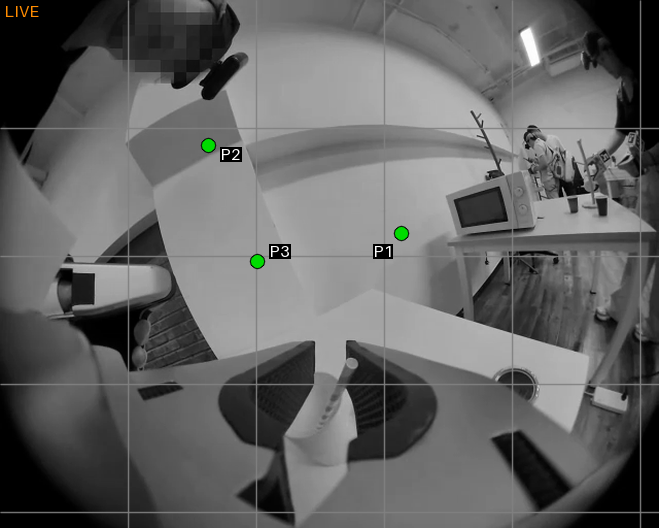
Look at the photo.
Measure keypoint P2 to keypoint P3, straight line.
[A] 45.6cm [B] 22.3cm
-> [A] 45.6cm
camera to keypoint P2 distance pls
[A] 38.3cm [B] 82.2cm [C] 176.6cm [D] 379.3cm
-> [A] 38.3cm
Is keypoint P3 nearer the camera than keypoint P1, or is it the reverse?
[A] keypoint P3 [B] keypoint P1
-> [A] keypoint P3
